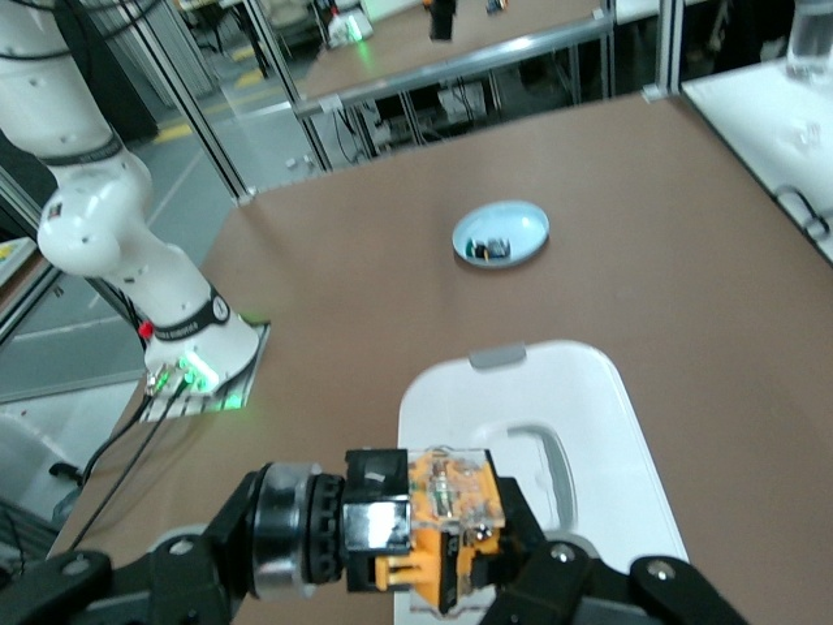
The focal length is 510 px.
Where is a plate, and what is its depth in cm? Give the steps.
Location: (499, 235)
Edges: (453, 244), (549, 225)
Span in pixels = √((549 - 453)² + (244 - 225)²) = 98 px
Actual span ≈ 18.2 cm
Depth = focal length × actual span / span in pixels = 510 × 18.2 / 98 = 94.7 cm
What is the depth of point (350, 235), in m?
1.14
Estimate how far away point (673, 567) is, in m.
0.10
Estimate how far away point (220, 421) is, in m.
0.84
